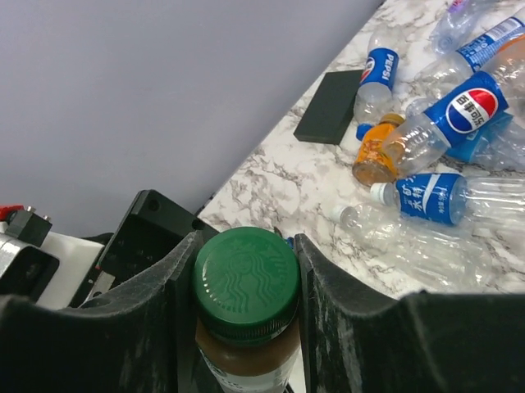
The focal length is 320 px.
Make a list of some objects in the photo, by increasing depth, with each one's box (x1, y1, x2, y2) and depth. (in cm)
blue label water bottle: [370, 174, 467, 225], 37.9 cm
clear plastic bottle: [446, 112, 525, 170], 39.2 cm
clear plastic bottle: [331, 204, 492, 292], 39.5 cm
pepsi bottle: [383, 39, 525, 176], 39.7 cm
clear plastic bottle: [370, 174, 525, 233], 41.0 cm
orange bottle: [352, 113, 404, 187], 45.7 cm
clear plastic bottle: [405, 97, 436, 119], 46.6 cm
clear plastic bottle: [415, 7, 525, 102], 49.7 cm
clear plastic bottle: [354, 25, 406, 140], 53.8 cm
clear plastic bottle: [430, 0, 498, 55], 53.8 cm
black box: [294, 70, 363, 145], 61.0 cm

